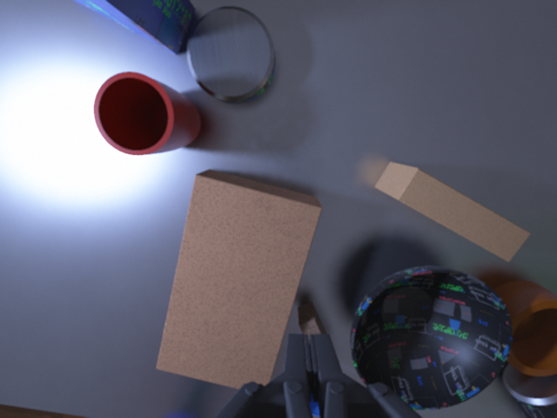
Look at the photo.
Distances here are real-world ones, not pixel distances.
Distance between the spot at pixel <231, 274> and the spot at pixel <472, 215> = 23.6 centimeters
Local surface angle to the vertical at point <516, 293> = 0 deg
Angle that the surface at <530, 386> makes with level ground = 90 deg
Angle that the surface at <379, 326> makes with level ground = 36 deg
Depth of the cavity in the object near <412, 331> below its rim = 6.5 centimeters
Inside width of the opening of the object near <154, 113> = 5.7 centimeters
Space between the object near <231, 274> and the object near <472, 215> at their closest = 6.6 centimeters
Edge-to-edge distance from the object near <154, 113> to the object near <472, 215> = 20.3 centimeters
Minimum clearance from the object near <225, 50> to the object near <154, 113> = 1.8 centimeters
